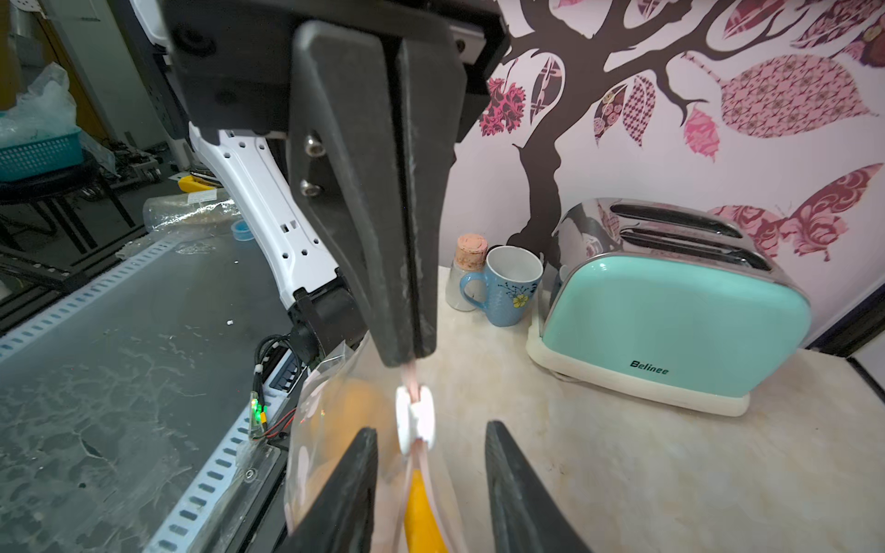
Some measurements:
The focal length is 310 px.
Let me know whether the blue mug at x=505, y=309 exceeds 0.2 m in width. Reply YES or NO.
NO
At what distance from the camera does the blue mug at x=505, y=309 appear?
approx. 18.2 in
